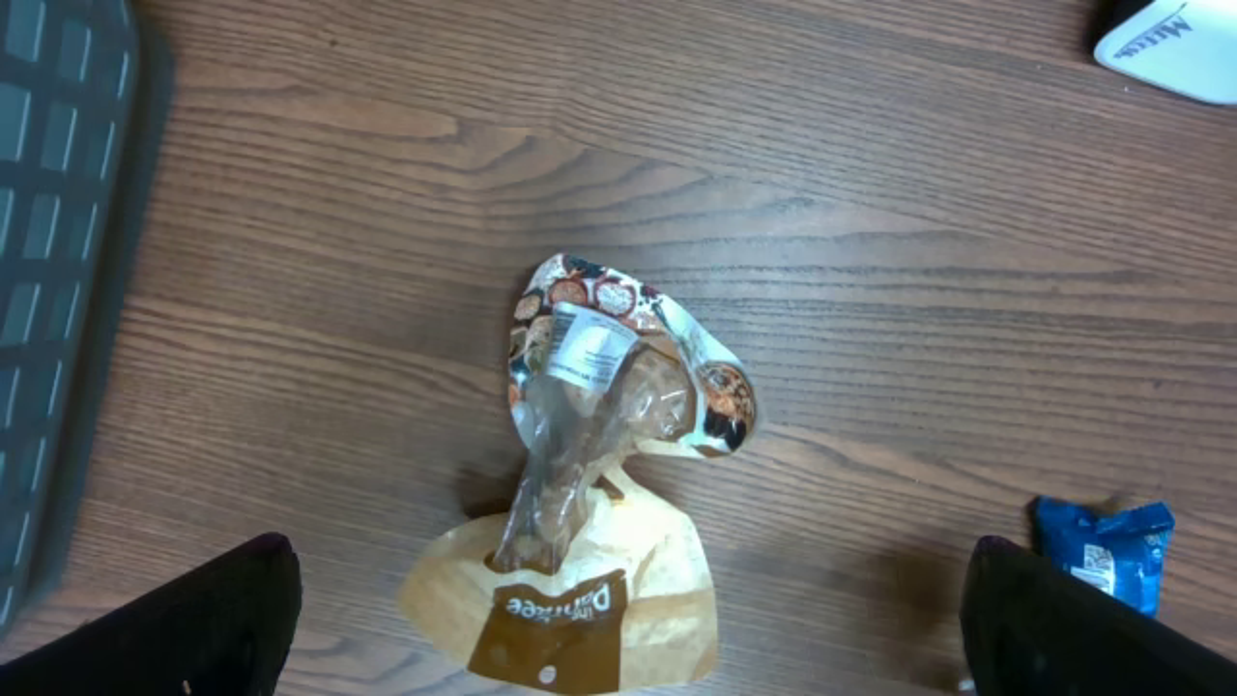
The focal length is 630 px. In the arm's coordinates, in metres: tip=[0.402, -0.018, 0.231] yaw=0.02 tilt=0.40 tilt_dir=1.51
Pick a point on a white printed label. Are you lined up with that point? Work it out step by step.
White printed label: at (590, 345)
Going straight down, the gripper lands at: (605, 400)
Offset right in the picture ≈ -0.006 m
Offset up in the picture ≈ 0.025 m
Picture right, in the arm's axes = (cos(yaw), sin(yaw)) = (cos(0.02), sin(0.02)) = (1.000, 0.020)
Picture up, in the arm's axes = (-sin(yaw), cos(yaw)) = (-0.020, 1.000)
Move = offset right × picture right + offset up × picture up = -0.006 × (1.000, 0.020) + 0.025 × (-0.020, 1.000) = (-0.007, 0.025) m
New position = tip + move = (0.402, -0.018) + (-0.007, 0.025) = (0.395, 0.007) m
Distance to move = √((-0.007)² + 0.025²) = 0.026 m
Lined up (within 0.02 m)? 0.026 ≥ 0.02, so no
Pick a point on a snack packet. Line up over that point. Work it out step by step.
Snack packet: at (555, 592)
Going straight down, the gripper lands at: (605, 400)
Offset right in the picture ≈ -0.023 m
Offset up in the picture ≈ -0.089 m
Picture right, in the arm's axes = (cos(yaw), sin(yaw)) = (cos(0.02), sin(0.02)) = (1.000, 0.020)
Picture up, in the arm's axes = (-sin(yaw), cos(yaw)) = (-0.020, 1.000)
Move = offset right × picture right + offset up × picture up = -0.023 × (1.000, 0.020) + (-0.089) × (-0.020, 1.000) = (-0.021, -0.089) m
New position = tip + move = (0.402, -0.018) + (-0.021, -0.089) = (0.381, -0.107) m
Distance to move = √((-0.021)² + (-0.089)²) = 0.091 m
Lined up before the move (within 0.02 m)? 0.091 ≥ 0.02, so no
